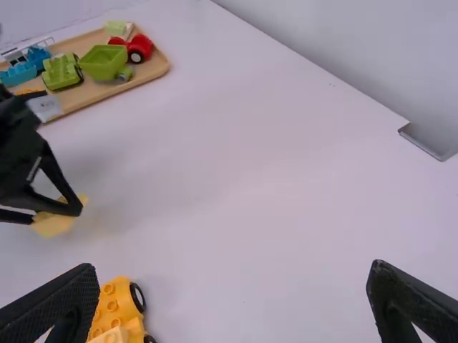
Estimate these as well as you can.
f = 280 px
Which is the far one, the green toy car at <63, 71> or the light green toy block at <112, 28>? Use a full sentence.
Between the green toy car at <63, 71> and the light green toy block at <112, 28>, the more distant from the lens is the light green toy block.
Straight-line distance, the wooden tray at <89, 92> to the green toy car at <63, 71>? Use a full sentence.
Measured point to point, the wooden tray at <89, 92> and the green toy car at <63, 71> are 6.9 centimetres apart.
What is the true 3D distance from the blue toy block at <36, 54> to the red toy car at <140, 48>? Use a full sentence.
The vector from the blue toy block at <36, 54> to the red toy car at <140, 48> has a length of 22.2 centimetres.
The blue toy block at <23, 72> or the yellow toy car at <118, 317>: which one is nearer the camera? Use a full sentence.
Checking the blue toy block at <23, 72> against the yellow toy car at <118, 317>, the one with less depth is the yellow toy car.
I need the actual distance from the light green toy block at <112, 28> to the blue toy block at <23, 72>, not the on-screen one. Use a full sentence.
The light green toy block at <112, 28> and the blue toy block at <23, 72> are 19.5 centimetres apart.
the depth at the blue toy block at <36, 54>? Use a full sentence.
In camera coordinates, the blue toy block at <36, 54> has a depth of 55.1 centimetres.
